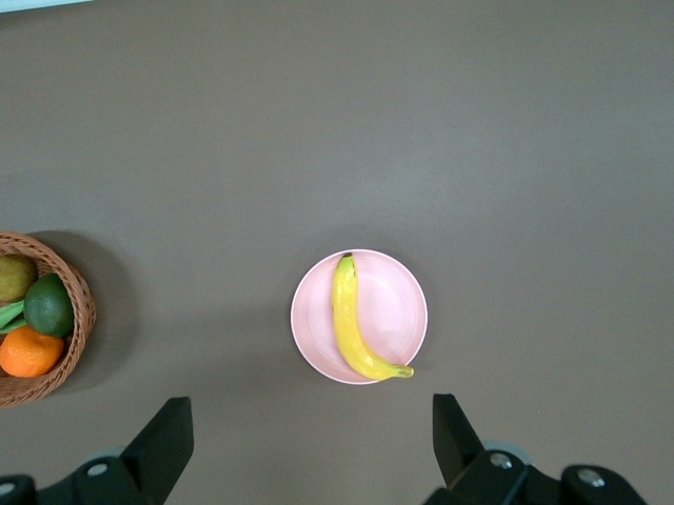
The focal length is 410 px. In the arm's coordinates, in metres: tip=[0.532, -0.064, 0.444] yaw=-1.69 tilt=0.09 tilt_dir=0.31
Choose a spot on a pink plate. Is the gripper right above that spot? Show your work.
Pink plate: pixel (392, 302)
Where the gripper would land: (341, 287)
Error right in the image ≈ 0.075 m
Error up in the image ≈ -0.026 m
Image right, in the arm's axes = (cos(yaw), sin(yaw)) = (cos(-1.69), sin(-1.69)) = (-0.119, -0.993)
Image up, in the arm's axes = (-sin(yaw), cos(yaw)) = (0.993, -0.119)
Move = error right * image right + error up * image up = 0.075 * (-0.119, -0.993) + (-0.026) * (0.993, -0.119) = (-0.035, -0.071) m
Target = tip + move = (0.532, -0.064) + (-0.035, -0.071) = (0.497, -0.135) m
Length of the move = sqrt((-0.035)^2 + (-0.071)^2) = 0.079 m
Lined up (within 0.02 m)? 0.079 >= 0.02, so no
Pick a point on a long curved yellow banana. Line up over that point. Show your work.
Long curved yellow banana: pixel (359, 355)
Where the gripper would land: (341, 287)
Error right in the image ≈ 0.025 m
Error up in the image ≈ -0.098 m
Image right, in the arm's axes = (cos(yaw), sin(yaw)) = (cos(-1.69), sin(-1.69)) = (-0.119, -0.993)
Image up, in the arm's axes = (-sin(yaw), cos(yaw)) = (0.993, -0.119)
Move = error right * image right + error up * image up = 0.025 * (-0.119, -0.993) + (-0.098) * (0.993, -0.119) = (-0.100, -0.013) m
Target = tip + move = (0.532, -0.064) + (-0.100, -0.013) = (0.432, -0.077) m
Length of the move = sqrt((-0.100)^2 + (-0.013)^2) = 0.101 m
Lined up before moving (within 0.02 m)? 0.101 >= 0.02, so no
